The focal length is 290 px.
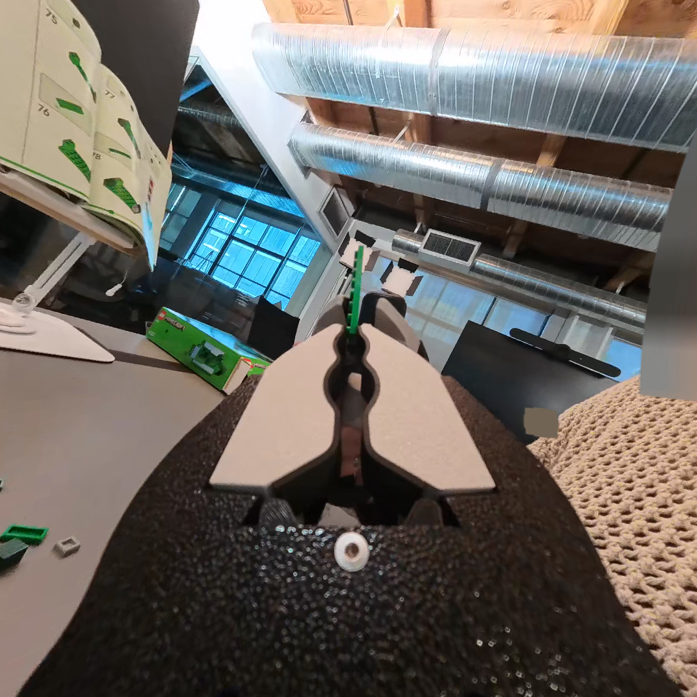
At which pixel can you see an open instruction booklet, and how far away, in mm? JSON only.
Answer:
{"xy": [75, 113], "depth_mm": 300}

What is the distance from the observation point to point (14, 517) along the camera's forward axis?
15.5cm

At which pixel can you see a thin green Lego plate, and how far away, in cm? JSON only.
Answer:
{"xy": [356, 286], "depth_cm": 13.2}

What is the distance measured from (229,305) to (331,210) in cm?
200.8

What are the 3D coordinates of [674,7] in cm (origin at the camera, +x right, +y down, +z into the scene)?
(180.7, -188.9, 162.1)

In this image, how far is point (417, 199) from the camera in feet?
12.023

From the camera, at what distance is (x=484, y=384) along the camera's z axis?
2.831 metres

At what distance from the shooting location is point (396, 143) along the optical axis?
8.877 feet

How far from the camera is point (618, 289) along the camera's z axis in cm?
337.9

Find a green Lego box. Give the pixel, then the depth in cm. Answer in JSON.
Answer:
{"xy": [200, 350], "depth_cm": 57.7}

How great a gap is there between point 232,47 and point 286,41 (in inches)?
17.54

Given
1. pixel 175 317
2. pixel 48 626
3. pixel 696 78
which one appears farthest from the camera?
pixel 696 78

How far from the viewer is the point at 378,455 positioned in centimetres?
7.0

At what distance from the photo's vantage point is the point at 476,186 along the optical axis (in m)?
2.491

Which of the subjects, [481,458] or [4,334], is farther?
[4,334]

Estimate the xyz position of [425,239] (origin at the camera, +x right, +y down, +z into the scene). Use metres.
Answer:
(1.010, -1.435, 3.848)

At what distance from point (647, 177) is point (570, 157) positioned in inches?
24.10

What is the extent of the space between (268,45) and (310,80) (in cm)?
40.5

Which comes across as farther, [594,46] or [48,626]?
[594,46]

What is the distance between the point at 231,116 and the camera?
3433mm
